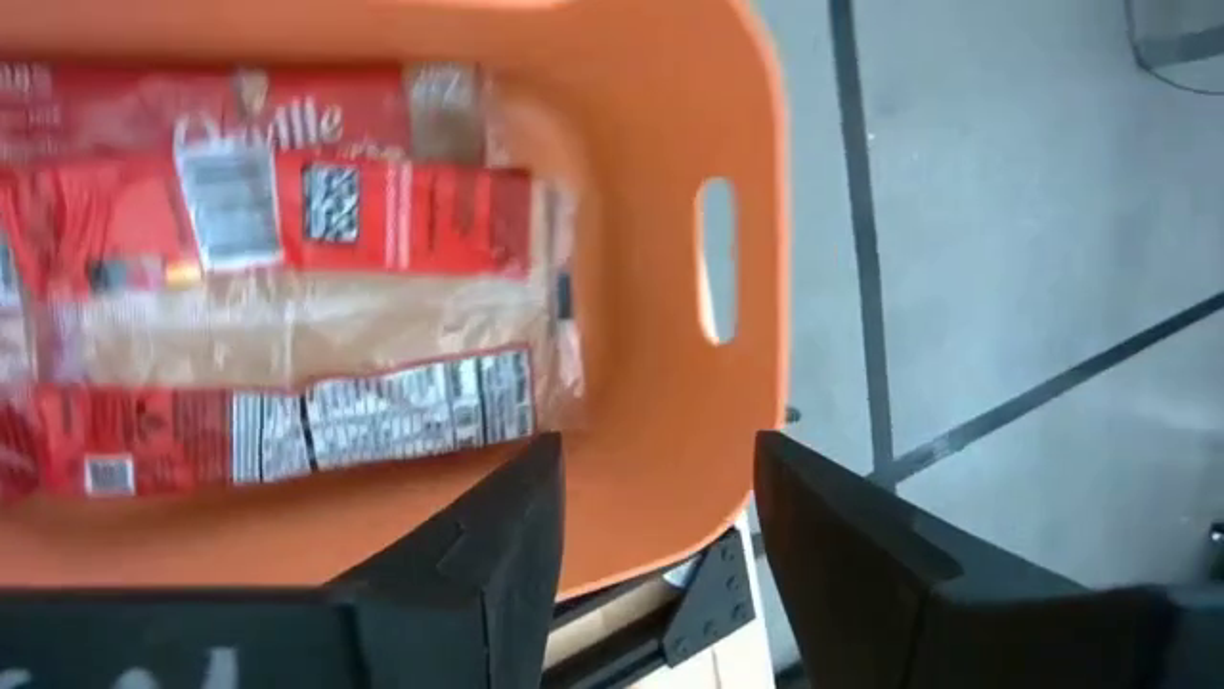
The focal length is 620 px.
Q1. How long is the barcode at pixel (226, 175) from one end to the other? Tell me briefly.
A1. 1.6 in or so.

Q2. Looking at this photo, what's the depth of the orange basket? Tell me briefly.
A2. The camera is 8.8 in from the orange basket.

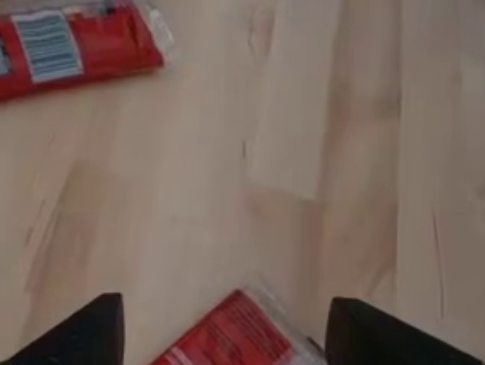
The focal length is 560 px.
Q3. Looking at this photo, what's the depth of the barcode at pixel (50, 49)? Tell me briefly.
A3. The camera is 11.6 in from the barcode at pixel (50, 49).

